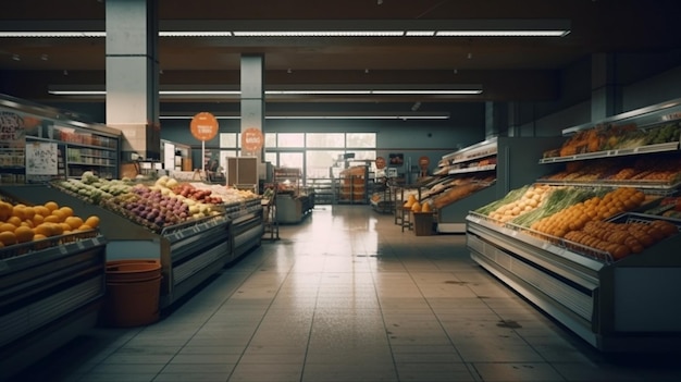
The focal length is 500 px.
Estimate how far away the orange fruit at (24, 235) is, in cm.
319.0
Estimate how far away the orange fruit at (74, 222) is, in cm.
389.7
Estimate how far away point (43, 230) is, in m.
3.445
